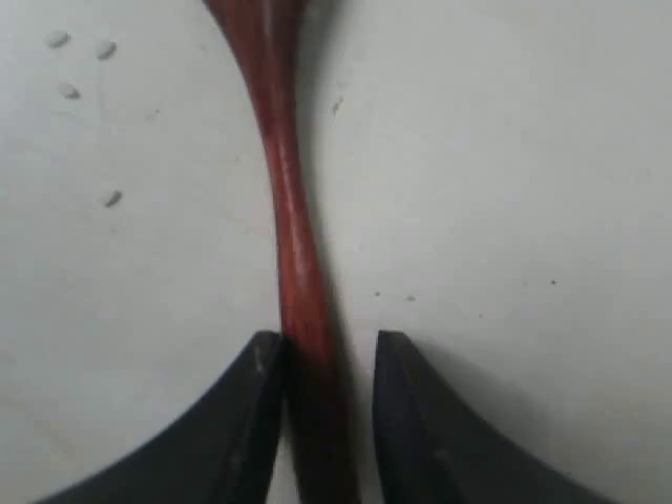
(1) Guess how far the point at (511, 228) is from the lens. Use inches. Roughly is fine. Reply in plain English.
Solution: Along the camera's viewing axis, the point at (511, 228) is 5 in out.
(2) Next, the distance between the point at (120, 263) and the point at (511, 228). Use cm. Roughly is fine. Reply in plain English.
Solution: Taking depth into account, the point at (120, 263) and the point at (511, 228) are 10 cm apart.
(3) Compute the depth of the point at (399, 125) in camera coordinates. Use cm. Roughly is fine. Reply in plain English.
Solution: The point at (399, 125) has a depth from the camera of 13 cm.
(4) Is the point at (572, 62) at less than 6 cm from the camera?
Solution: Nope
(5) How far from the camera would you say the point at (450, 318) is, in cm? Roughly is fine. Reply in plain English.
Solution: Looking through the camera, the point at (450, 318) is about 13 cm away.
